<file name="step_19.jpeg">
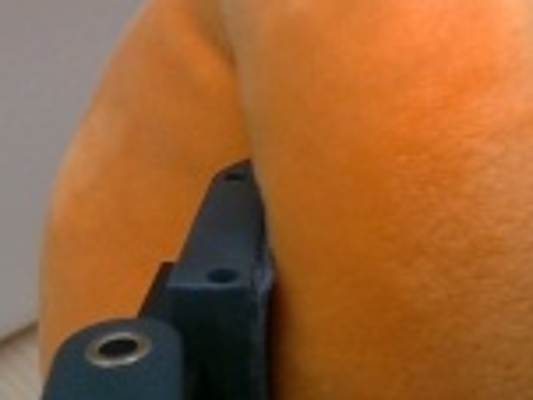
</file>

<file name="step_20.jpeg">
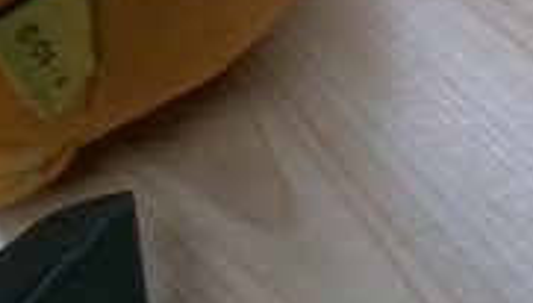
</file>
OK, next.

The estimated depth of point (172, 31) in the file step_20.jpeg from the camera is 0.08 m.
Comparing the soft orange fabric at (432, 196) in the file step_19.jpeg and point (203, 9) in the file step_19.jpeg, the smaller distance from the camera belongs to the soft orange fabric at (432, 196) in the file step_19.jpeg.
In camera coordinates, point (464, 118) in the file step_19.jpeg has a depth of 0.06 m.
